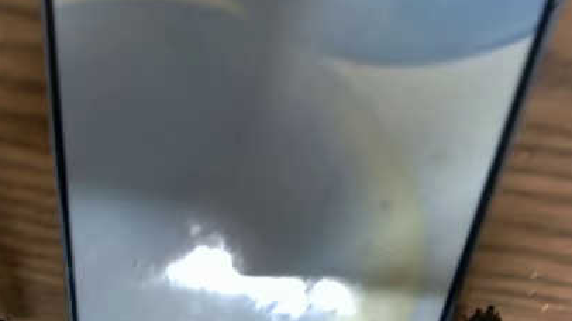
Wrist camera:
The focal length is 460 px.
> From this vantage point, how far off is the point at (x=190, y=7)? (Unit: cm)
Around 7.5 cm.
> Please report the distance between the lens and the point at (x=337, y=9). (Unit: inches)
The depth is 3.0 in.
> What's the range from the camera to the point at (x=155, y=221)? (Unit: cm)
8.7 cm, roughly.
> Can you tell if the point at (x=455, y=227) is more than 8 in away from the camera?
No
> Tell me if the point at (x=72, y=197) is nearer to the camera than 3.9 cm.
No
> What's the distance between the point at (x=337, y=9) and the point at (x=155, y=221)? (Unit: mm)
About 51 mm apart.
